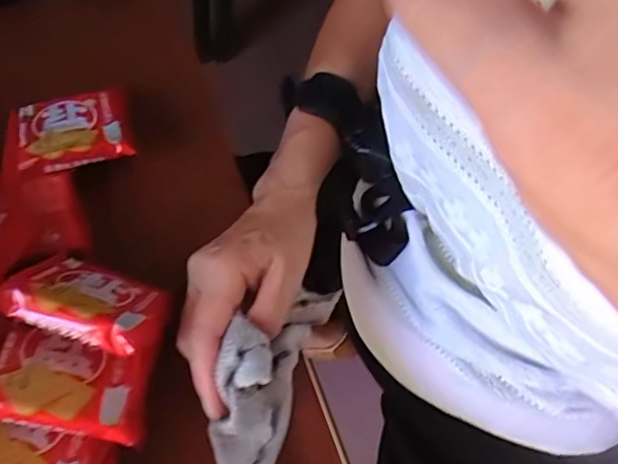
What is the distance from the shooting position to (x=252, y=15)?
109.2 centimetres

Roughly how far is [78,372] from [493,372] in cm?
25.5

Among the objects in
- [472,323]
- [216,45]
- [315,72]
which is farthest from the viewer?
[216,45]

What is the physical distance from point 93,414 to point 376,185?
0.813ft

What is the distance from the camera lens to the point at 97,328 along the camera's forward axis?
278mm

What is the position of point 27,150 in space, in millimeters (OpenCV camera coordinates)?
(-193, -56, 355)

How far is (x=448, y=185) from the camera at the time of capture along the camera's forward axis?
298 millimetres

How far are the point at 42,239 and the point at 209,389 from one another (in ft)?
0.491

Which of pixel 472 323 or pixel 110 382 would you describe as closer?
pixel 110 382

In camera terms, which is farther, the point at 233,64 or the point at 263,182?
the point at 233,64

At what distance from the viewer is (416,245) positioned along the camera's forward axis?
0.378 metres

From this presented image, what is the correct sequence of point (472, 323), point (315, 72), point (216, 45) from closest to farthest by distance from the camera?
point (472, 323) → point (315, 72) → point (216, 45)

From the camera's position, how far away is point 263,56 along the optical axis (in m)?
1.192

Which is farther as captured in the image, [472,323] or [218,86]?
[218,86]

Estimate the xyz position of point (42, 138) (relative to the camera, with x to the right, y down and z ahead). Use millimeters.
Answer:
(-184, -65, 358)

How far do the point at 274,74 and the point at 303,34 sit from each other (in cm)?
10.8

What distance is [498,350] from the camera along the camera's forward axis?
0.357 metres

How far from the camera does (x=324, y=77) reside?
0.401 m

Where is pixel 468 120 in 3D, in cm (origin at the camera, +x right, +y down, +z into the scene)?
(7.1, -5.0, 25.6)

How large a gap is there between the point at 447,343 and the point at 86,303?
23.0 cm

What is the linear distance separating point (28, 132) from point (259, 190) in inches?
6.66

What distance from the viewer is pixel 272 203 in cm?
35.6

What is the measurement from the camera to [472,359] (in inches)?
14.46
